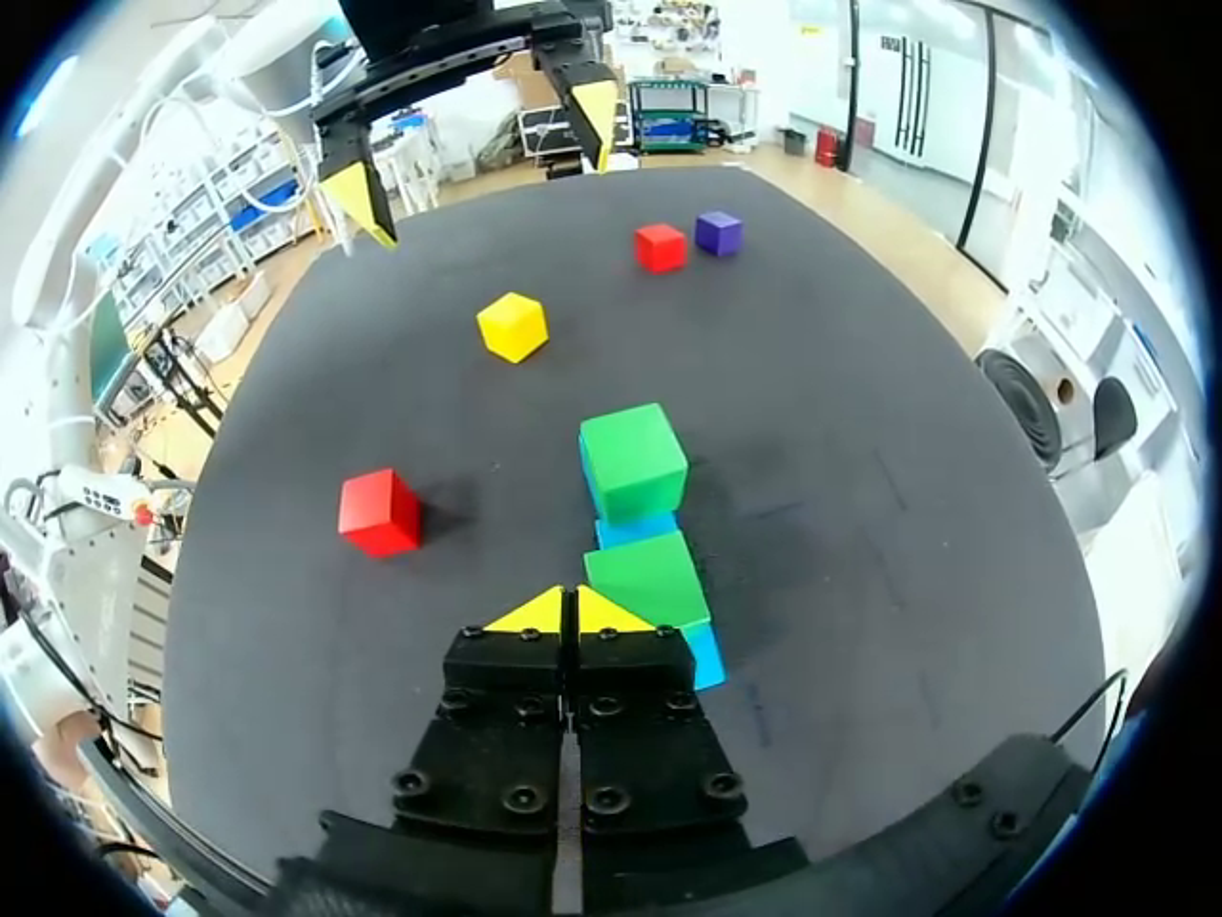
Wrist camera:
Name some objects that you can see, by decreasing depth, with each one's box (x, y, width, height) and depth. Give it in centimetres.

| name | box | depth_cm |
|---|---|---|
| red bin | [813, 128, 27, 40] | 268.7 |
| purple cube | [695, 212, 48, 44] | 29.8 |
| red cube | [636, 224, 51, 49] | 28.6 |
| yellow cube | [477, 292, 71, 71] | 23.9 |
| red cube | [338, 470, 82, 88] | 16.4 |
| blue cube | [596, 512, 82, 36] | 14.8 |
| green cube | [579, 403, 108, 122] | 13.2 |
| blue cube | [682, 623, 44, 69] | 12.1 |
| green cube | [584, 531, 126, 98] | 10.8 |

